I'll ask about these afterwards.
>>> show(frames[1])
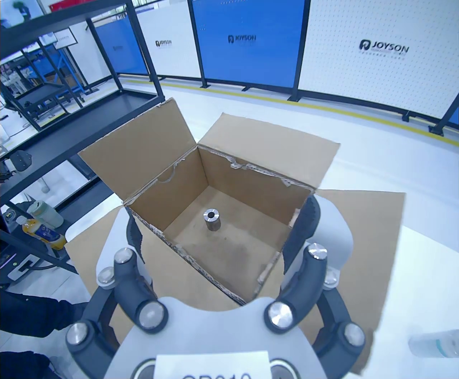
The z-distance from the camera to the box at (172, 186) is 0.43 m.
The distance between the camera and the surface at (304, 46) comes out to 1.83 m.
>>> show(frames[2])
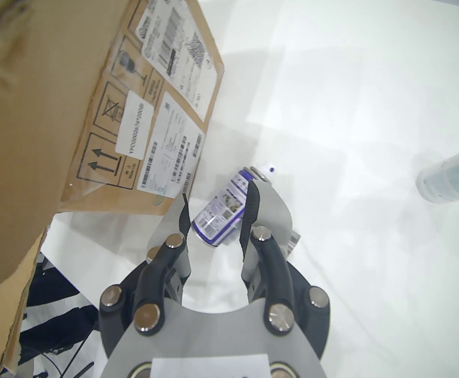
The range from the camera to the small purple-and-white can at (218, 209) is 0.19 m.
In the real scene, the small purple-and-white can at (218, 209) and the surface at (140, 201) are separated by 0.08 m, point to point.
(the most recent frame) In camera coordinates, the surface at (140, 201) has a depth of 0.18 m.
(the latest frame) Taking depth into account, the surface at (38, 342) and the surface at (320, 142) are 1.29 m apart.
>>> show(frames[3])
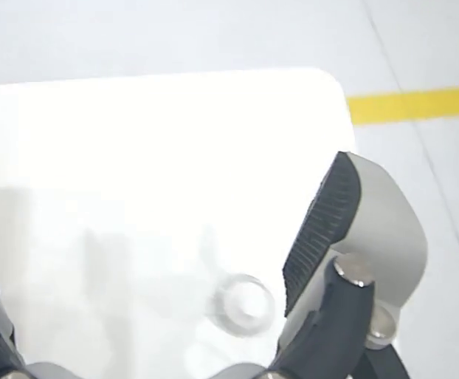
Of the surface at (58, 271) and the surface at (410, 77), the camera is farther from the surface at (410, 77).
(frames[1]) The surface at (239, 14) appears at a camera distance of 1.89 m.
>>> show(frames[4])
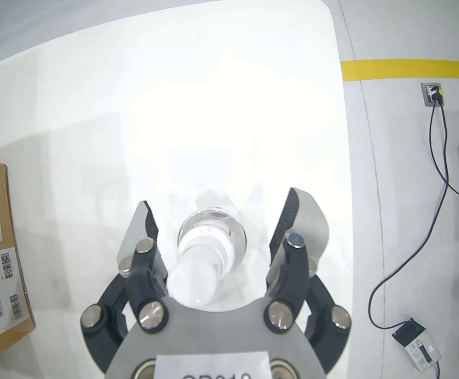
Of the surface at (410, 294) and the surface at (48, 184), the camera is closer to the surface at (48, 184).
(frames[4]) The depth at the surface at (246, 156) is 0.18 m.
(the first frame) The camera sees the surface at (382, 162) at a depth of 1.37 m.
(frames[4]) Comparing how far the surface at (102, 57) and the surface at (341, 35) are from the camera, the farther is the surface at (341, 35).
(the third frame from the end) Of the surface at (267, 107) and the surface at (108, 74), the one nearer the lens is the surface at (108, 74).
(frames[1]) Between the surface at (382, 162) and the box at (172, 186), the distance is 1.71 m.
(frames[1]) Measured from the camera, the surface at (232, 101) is 2.35 m away.
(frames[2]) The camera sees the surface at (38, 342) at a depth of 0.69 m.
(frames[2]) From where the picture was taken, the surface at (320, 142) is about 0.21 m away.
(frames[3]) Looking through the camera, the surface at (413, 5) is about 1.29 m away.
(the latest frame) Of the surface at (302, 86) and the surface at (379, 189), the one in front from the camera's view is the surface at (302, 86).
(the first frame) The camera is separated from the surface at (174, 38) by 2.51 m.
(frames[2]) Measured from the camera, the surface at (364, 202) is 0.19 m away.
